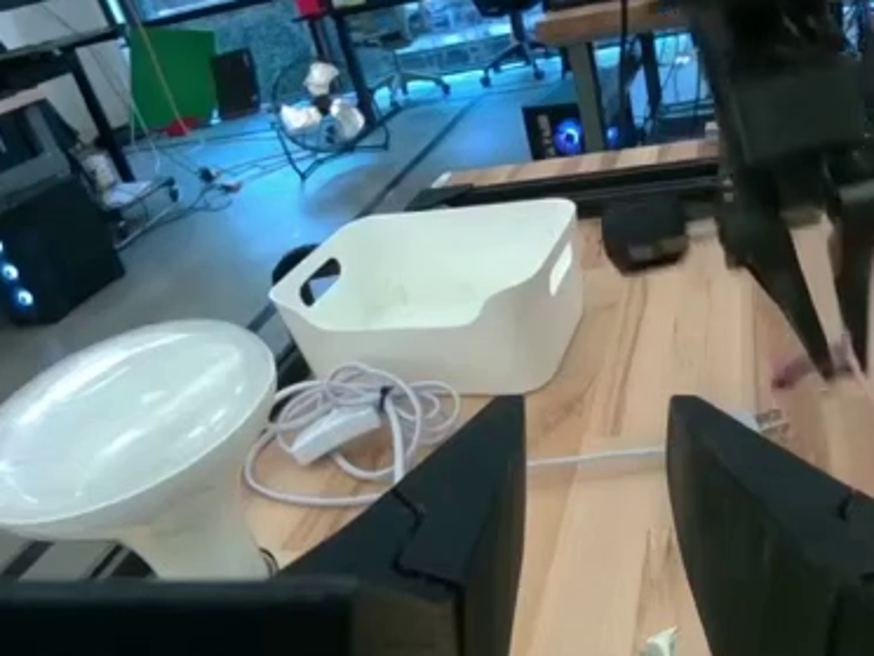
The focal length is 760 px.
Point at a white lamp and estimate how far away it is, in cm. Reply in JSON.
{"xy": [106, 459], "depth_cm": 21.5}
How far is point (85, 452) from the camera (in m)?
0.22
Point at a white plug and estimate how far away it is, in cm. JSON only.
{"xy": [346, 424], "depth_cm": 45.8}
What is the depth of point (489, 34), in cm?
434.0
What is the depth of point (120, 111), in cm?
426.8
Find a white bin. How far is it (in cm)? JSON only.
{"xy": [440, 335], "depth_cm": 47.2}
